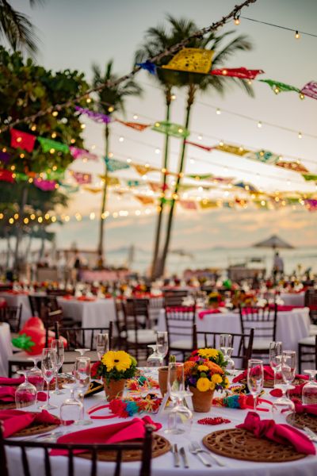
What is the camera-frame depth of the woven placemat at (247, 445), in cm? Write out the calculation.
Opposite edges: (204, 436), (303, 458)
Real size parallel to the image plane ≈ 37.9 cm
Apparent size = √((303 − 204)² + (458 − 436)²) = 101 px
Focal length ≈ 580 px
Distance from the camera = focal length × real size / apparent size = 580 × 37.9 / 101 = 217.6 cm
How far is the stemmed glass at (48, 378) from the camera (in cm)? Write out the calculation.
Opposite edges: (46, 348), (49, 410)
Real size parallel to the image plane ≈ 30.0 cm
Apparent size = √((49 − 46)² + (410 − 348)²) = 62 px
Distance from the camera = focal length × real size / apparent size = 580 × 30.0 / 62 = 280.6 cm
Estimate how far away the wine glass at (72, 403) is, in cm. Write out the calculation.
Opposite edges: (74, 383), (74, 424)
Real size parallel to the image plane ≈ 17.4 cm
Apparent size = 424 − 383 = 41 px
Distance from the camera = focal length × real size / apparent size = 580 × 17.4 / 41 = 246.1 cm
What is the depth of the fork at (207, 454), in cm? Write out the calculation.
Opposite edges: (190, 443), (223, 466)
Real size parallel to the image plane ≈ 14.7 cm
Apparent size = √((223 − 190)² + (466 − 443)²) = 40 px
Distance from the camera = focal length × real size / apparent size = 580 × 14.7 / 40 = 213.2 cm
